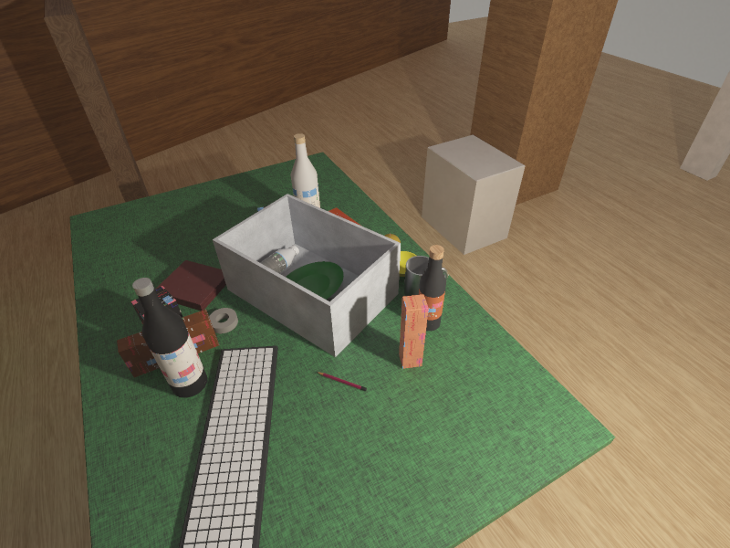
(1) Estimate how far from the lens the bottle at (433, 287) is.
Solution: 980 mm.
(2) What is the Euclidean distance between point (716, 287) and the bottle at (433, 287)?
Solution: 1859 mm.
(3) Checking: how far is the keyboard at (233, 453) from my camera right now?
Solution: 836 mm.
(4) Need depth of point (209, 234) from the camera.
Solution: 1384 mm.
(5) Judge whether point (716, 287) lies more than 1000 mm away from the camera.
Solution: Yes.
(6) Give me the range from the camera to point (228, 488).
Solution: 789 mm.
(7) What's the distance from my viewpoint to point (436, 254)?
Solution: 934 mm.
